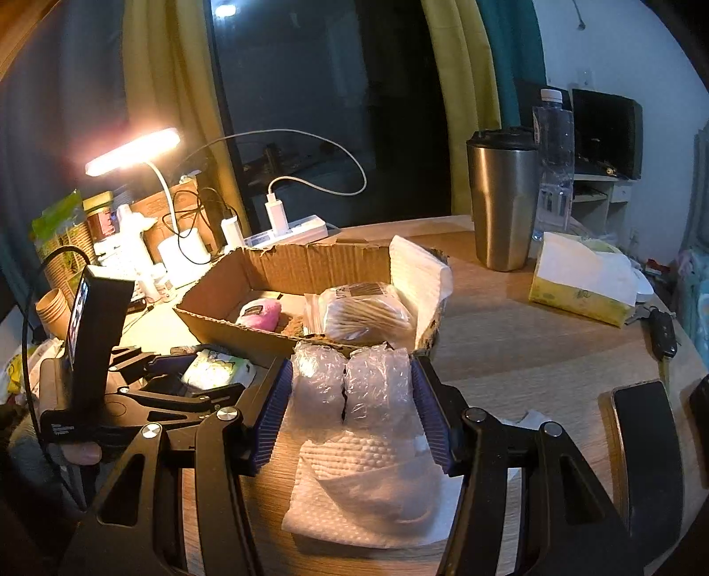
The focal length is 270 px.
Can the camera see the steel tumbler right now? Yes
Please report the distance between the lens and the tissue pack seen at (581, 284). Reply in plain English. The tissue pack seen at (581, 284) sits about 7.5 inches away.
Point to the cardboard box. (275, 266)
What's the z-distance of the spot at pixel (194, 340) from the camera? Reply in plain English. Somewhere near 12.0 inches.
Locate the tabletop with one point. (523, 355)
